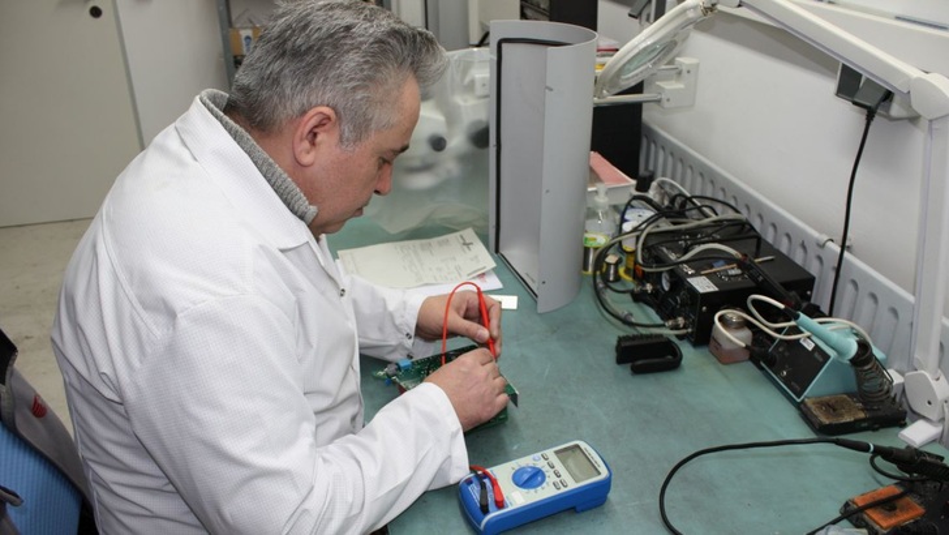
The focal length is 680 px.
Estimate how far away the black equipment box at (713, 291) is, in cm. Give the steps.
Edge pixels: (634, 299), (814, 276)
Real span ≈ 31.0 cm
Span in pixels = √((814 − 634)² + (299 − 276)²) = 181 px
Depth = focal length × real span ÷ span in pixels = 680 × 31.0 ÷ 181 = 116.5 cm
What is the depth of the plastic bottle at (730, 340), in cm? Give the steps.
Edge pixels: (730, 309), (730, 364)
Real span ≈ 8.8 cm
Span in pixels = 364 − 309 = 55 px
Depth = focal length × real span ÷ span in pixels = 680 × 8.8 ÷ 55 = 108.8 cm
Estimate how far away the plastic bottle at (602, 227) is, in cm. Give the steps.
Edge pixels: (600, 183), (590, 272)
Real span ≈ 18.4 cm
Span in pixels = √((600 − 590)² + (272 − 183)²) = 90 px
Depth = focal length × real span ÷ span in pixels = 680 × 18.4 ÷ 90 = 139.0 cm
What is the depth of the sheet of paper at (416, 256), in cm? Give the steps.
Edge pixels: (348, 273), (487, 249)
Real span ≈ 29.4 cm
Span in pixels = √((487 − 348)² + (273 − 249)²) = 141 px
Depth = focal length × real span ÷ span in pixels = 680 × 29.4 ÷ 141 = 141.8 cm
